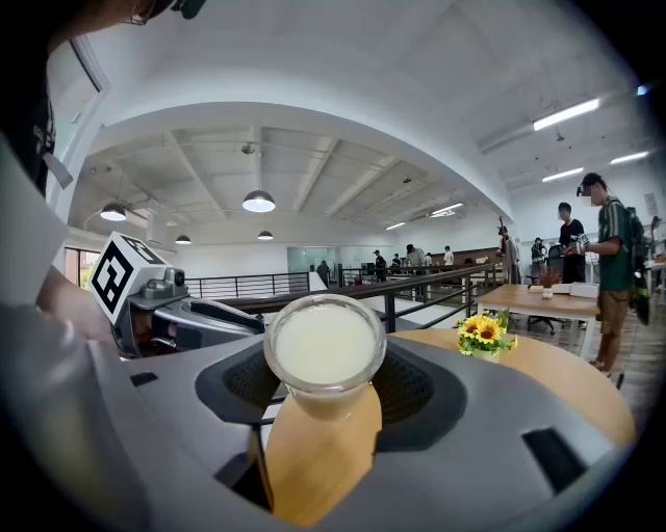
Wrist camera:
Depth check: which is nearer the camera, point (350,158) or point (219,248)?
Point (350,158).
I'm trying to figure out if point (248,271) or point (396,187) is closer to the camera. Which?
Point (396,187).
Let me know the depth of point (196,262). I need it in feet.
16.3 ft.
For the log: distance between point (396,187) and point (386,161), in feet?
3.9 ft.
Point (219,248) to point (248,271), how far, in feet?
4.8 ft.
